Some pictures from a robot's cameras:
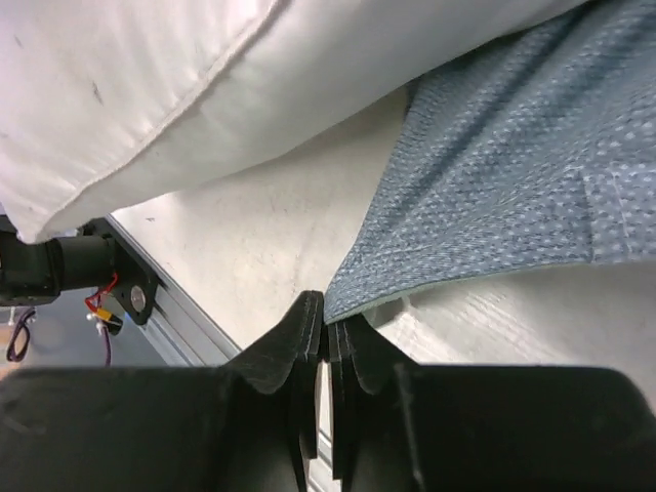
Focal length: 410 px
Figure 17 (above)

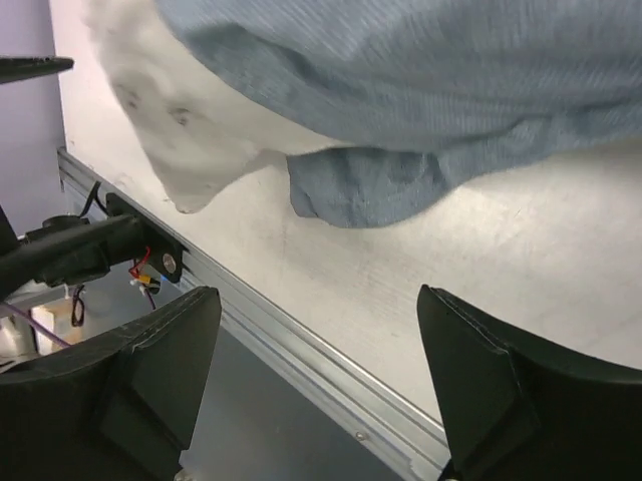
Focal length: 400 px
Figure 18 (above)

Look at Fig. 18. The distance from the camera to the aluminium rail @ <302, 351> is 0.438 m.
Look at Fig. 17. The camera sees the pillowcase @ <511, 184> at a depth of 0.147 m.
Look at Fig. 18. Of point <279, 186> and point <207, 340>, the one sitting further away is point <279, 186>.
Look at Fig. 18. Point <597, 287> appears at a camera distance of 0.238 m.
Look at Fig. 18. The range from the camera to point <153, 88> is 0.200 m.
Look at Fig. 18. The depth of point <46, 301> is 0.788 m.
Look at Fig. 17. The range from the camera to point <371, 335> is 0.097 m.
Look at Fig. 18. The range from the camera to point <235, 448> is 0.608 m.
